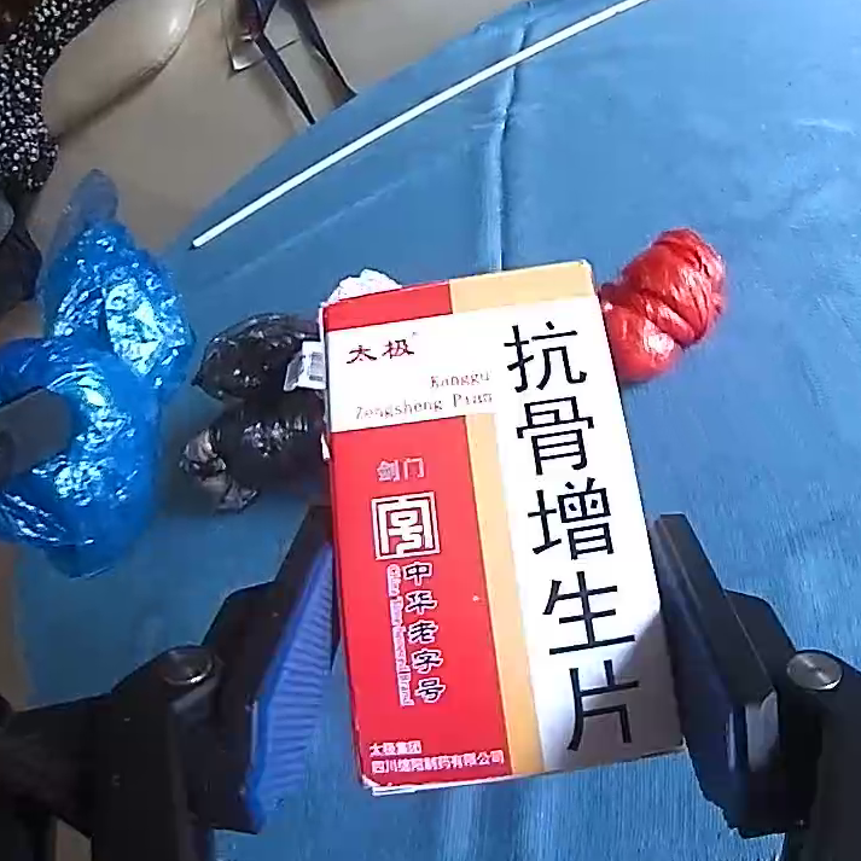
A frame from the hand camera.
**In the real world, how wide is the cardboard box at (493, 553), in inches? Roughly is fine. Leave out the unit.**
2

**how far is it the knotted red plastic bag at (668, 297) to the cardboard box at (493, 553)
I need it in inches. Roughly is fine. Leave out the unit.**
10

